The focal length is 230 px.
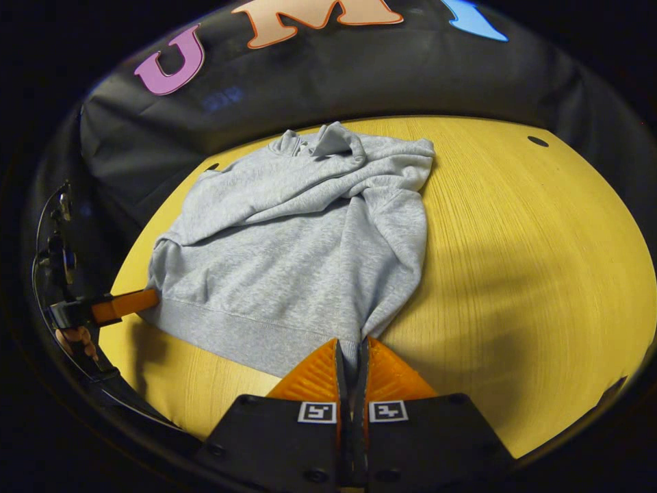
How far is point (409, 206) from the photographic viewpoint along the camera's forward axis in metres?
0.222

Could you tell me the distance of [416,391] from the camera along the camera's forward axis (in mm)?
75

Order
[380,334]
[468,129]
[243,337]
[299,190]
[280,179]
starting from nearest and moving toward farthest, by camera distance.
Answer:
1. [380,334]
2. [243,337]
3. [299,190]
4. [280,179]
5. [468,129]

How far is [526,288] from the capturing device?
0.453 ft

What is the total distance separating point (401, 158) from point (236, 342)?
301 mm

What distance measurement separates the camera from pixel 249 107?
466 millimetres

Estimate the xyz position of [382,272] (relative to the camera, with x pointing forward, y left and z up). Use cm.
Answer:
(18.1, -4.5, -2.5)

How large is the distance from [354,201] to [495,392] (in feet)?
0.841

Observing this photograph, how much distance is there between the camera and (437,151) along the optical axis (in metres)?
0.311

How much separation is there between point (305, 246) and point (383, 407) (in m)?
0.190

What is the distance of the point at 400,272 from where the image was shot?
18.4 cm

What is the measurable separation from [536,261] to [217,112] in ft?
2.536

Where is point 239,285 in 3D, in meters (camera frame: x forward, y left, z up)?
(0.220, 0.096, -0.046)

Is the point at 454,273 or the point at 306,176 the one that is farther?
the point at 306,176

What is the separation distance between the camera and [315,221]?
0.259 meters

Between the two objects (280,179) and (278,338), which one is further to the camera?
(280,179)

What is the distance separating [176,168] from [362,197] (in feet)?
2.465

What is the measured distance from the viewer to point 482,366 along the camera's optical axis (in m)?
0.115

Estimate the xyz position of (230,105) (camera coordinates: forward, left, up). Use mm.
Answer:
(443, 287, 441)

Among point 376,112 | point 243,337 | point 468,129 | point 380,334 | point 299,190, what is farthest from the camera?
point 376,112

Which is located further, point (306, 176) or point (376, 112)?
point (376, 112)

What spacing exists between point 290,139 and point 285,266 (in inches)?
14.97

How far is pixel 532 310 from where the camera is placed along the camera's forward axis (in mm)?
124
